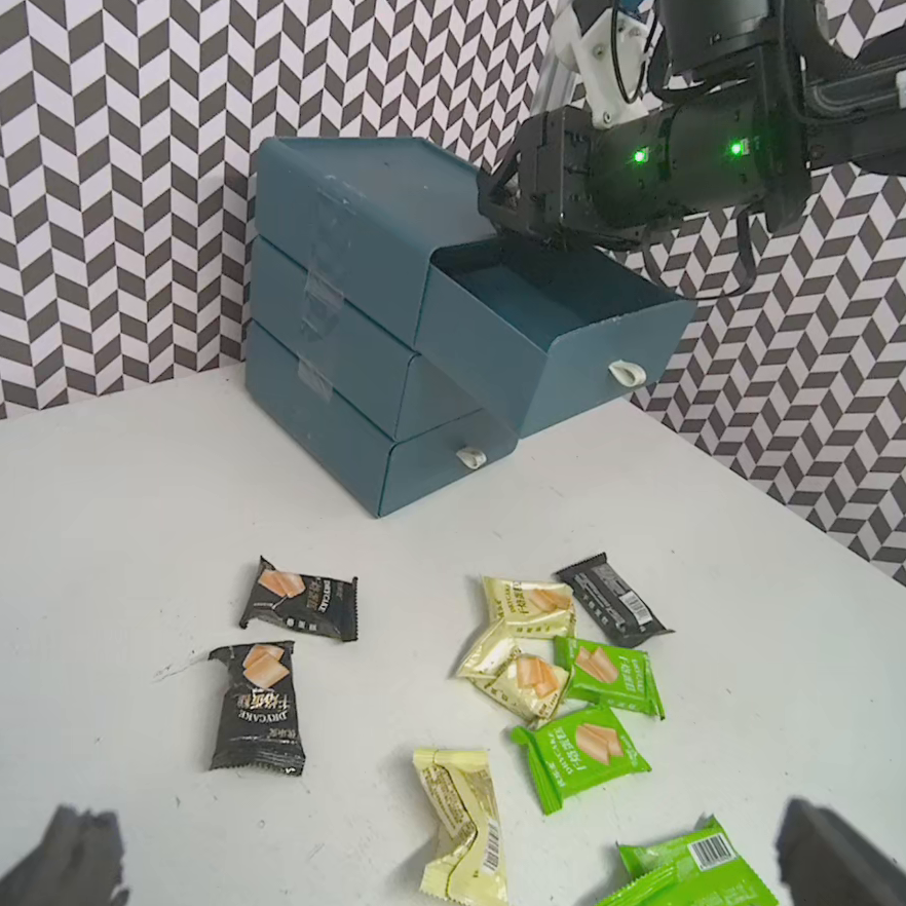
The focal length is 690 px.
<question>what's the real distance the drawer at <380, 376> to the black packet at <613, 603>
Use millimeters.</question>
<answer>253 mm</answer>
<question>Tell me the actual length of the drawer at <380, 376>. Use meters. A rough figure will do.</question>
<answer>0.20 m</answer>
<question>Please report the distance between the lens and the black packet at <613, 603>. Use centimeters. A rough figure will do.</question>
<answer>56 cm</answer>
